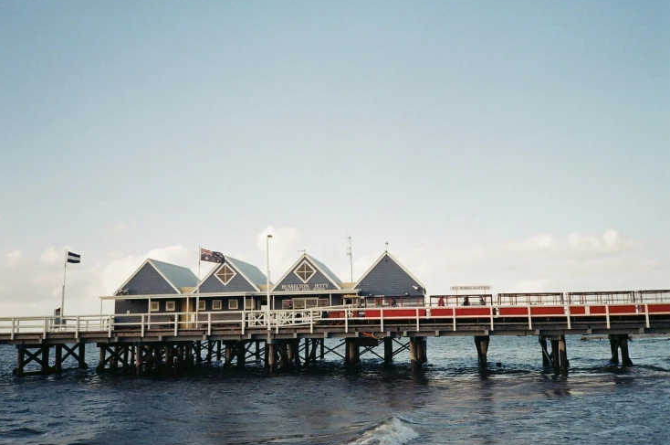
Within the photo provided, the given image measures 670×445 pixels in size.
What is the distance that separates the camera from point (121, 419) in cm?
2496

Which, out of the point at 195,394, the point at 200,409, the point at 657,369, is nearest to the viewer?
the point at 200,409

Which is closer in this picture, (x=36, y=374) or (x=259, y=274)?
(x=36, y=374)

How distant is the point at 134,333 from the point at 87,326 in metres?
3.45

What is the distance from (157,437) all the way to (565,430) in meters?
14.7

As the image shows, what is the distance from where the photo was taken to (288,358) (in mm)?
44216

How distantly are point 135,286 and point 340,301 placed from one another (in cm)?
1735

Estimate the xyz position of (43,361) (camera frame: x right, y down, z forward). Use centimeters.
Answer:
(-2110, 1006, 4293)

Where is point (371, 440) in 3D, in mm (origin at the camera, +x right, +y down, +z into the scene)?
(1225, 7259, 19901)

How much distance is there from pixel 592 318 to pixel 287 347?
845 inches

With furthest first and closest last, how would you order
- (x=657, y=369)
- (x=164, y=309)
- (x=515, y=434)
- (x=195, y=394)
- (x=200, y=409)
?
(x=164, y=309)
(x=657, y=369)
(x=195, y=394)
(x=200, y=409)
(x=515, y=434)

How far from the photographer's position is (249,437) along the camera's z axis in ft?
69.4

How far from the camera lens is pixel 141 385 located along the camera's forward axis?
117 ft

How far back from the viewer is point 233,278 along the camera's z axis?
48.3 m

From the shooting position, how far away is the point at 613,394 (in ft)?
96.7

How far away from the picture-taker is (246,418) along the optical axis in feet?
81.6

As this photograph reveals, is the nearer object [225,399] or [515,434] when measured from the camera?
[515,434]

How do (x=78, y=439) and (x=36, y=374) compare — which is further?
(x=36, y=374)

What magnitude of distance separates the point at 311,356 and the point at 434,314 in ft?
51.9

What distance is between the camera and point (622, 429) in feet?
72.3

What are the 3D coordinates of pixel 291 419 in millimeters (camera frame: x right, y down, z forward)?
(-1766, 8025, 24286)

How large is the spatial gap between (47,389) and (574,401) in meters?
29.2

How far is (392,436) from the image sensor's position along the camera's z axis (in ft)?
67.1
